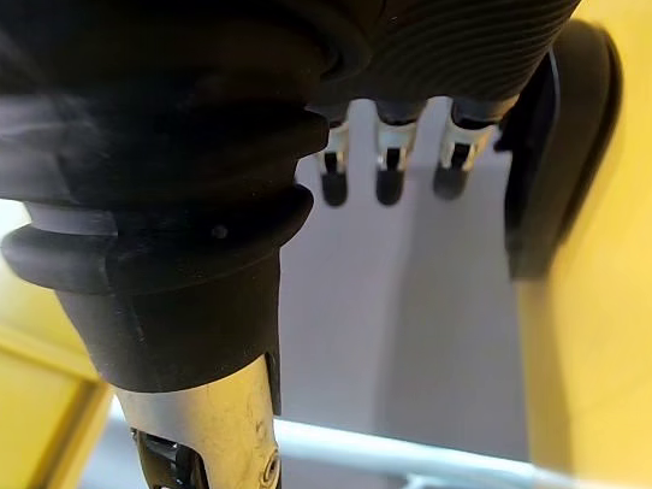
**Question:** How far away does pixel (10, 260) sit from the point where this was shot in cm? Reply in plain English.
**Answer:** 5.8 cm from the camera.

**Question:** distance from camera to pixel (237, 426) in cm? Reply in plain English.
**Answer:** The depth is 8.7 cm.

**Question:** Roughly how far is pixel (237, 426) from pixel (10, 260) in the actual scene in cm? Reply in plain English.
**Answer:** Around 5.7 cm.

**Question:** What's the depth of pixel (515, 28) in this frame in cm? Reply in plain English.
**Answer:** 7.4 cm from the camera.

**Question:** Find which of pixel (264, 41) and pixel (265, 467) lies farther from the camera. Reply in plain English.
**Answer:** The farther one is pixel (265, 467).

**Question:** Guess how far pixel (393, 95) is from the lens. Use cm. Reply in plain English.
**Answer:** Pixel (393, 95) sits about 9.2 cm away.

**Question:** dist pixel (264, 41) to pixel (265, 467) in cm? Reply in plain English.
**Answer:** About 9.9 cm.

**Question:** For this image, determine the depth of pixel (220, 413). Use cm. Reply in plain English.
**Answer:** About 8.2 cm from the camera.

